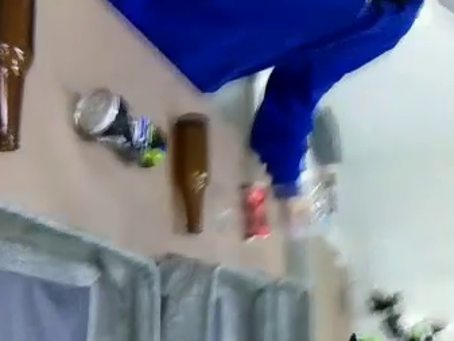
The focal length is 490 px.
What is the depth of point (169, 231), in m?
0.727
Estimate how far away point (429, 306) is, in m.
3.344
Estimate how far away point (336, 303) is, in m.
2.654
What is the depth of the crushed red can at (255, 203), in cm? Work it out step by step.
Real span ~ 11.1 cm
Opposite edges: (254, 184), (257, 237)
Span in pixels = sqrt((257 - 254)**2 + (237 - 184)**2) = 53 px
Distance from the camera = focal length * real span / span in pixels = 490 * 11.1 / 53 = 102.6 cm
